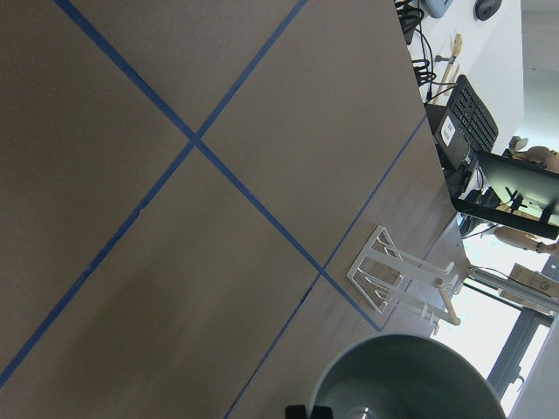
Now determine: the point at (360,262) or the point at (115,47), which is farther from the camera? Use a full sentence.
Of the pair the point at (360,262) and the point at (115,47), the one farther out is the point at (360,262).

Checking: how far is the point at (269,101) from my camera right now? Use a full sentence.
The distance between the lens and the point at (269,101) is 53.9 centimetres.

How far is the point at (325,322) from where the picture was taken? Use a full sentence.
The distance from the camera to the point at (325,322) is 84.2 centimetres.

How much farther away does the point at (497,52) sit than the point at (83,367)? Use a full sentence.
With the point at (83,367) set to zero depth, the point at (497,52) sits at 76.7 centimetres.

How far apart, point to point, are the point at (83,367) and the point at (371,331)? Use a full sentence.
Measured point to point, the point at (83,367) and the point at (371,331) are 72.6 centimetres apart.

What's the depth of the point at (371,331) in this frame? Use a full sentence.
Measured from the camera, the point at (371,331) is 102.3 centimetres away.

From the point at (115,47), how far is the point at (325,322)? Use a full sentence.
Taking depth into account, the point at (115,47) and the point at (325,322) are 64.8 centimetres apart.

